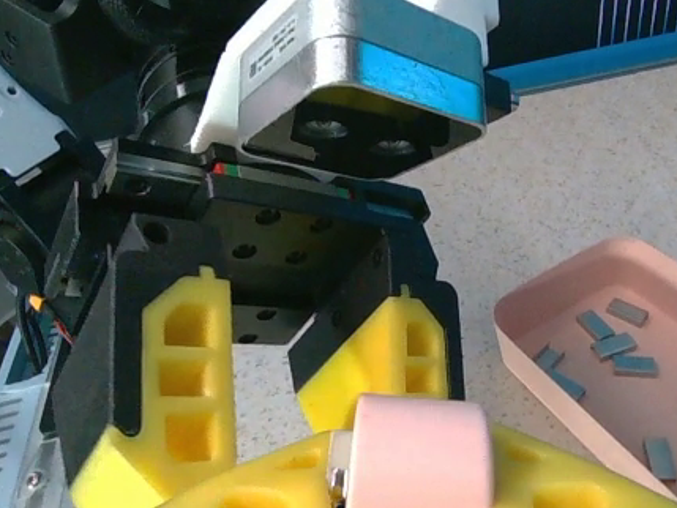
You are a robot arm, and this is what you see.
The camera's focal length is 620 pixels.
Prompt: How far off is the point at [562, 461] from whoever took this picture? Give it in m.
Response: About 0.076 m

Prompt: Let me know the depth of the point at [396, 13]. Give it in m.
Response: About 0.118 m

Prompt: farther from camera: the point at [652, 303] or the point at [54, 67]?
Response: The point at [652, 303]

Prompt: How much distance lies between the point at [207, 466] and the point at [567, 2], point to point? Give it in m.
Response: About 0.743 m

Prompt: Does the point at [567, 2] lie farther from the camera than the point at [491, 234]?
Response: Yes

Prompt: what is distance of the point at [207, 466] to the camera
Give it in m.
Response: About 0.131 m

